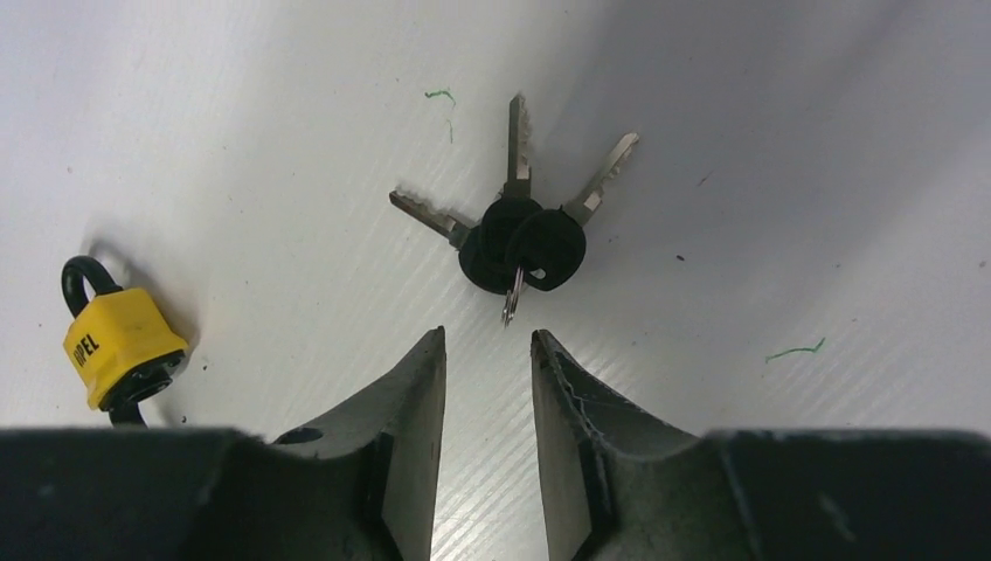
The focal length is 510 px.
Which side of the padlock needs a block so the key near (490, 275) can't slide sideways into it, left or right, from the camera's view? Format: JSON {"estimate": "right"}
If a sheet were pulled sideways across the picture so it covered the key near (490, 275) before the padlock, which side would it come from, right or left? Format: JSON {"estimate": "right"}
